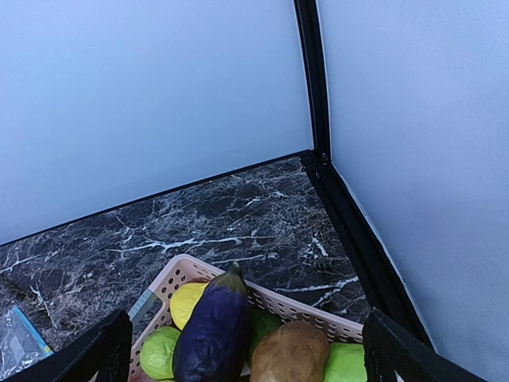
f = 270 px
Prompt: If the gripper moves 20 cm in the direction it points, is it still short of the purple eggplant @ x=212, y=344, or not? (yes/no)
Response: no

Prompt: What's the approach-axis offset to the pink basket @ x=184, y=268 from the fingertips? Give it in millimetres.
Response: Looks like 198 mm.

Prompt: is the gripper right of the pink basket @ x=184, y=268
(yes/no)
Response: yes

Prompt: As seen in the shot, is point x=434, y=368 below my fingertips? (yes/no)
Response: Yes.

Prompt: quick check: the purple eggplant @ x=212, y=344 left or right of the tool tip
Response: Left for the purple eggplant @ x=212, y=344.

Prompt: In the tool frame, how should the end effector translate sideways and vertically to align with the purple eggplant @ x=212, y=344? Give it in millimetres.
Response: Go 32 mm to the left and 135 mm down.

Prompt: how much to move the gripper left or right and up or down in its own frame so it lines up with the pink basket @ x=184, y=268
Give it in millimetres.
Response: The in-plane displacement from the gripper axis to the pink basket @ x=184, y=268 amounts to 81 mm to the left and 147 mm down.

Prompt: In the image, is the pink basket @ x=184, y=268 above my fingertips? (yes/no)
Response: Yes.

